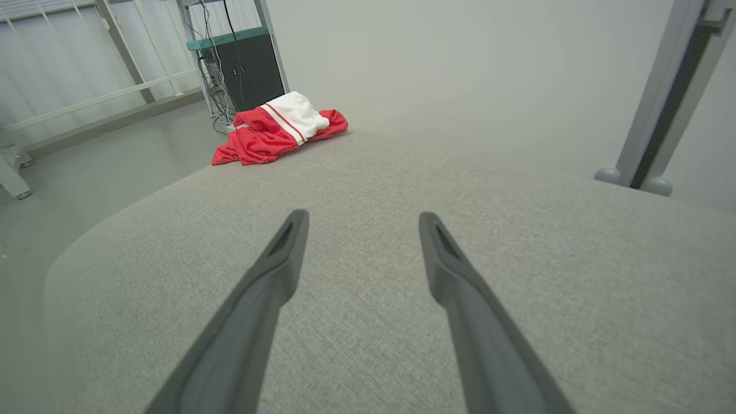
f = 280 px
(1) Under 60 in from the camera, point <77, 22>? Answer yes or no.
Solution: No
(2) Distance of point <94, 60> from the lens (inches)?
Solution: 79.9
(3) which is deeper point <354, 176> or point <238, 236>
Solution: point <354, 176>
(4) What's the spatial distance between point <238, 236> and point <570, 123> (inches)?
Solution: 23.5
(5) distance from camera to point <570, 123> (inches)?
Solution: 20.7
